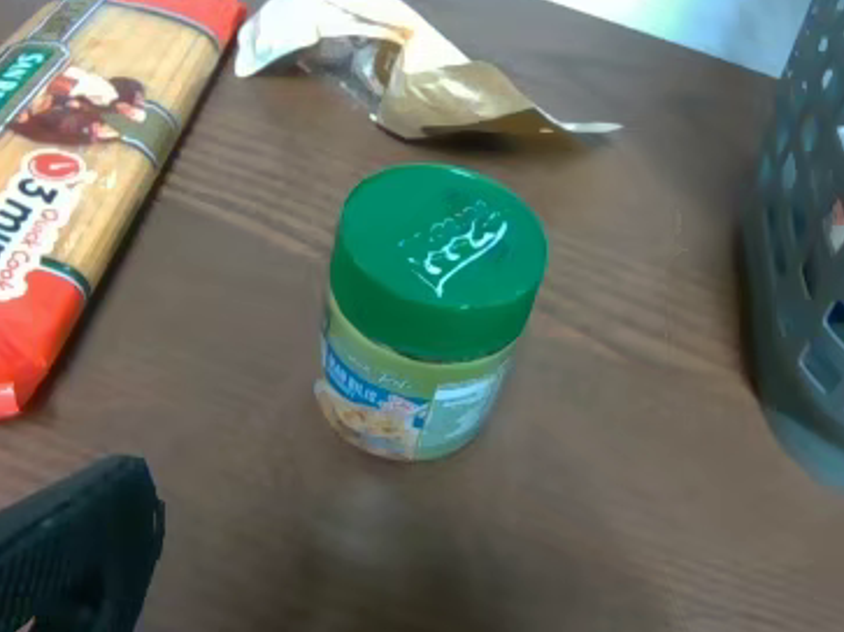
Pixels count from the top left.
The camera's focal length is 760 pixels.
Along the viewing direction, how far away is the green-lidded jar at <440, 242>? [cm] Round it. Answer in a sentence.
The z-distance from the camera to the green-lidded jar at <440, 242> is 23 centimeters.
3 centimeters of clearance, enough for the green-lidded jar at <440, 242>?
no
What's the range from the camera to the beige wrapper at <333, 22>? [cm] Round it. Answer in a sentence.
Looking through the camera, the beige wrapper at <333, 22> is about 41 centimeters away.
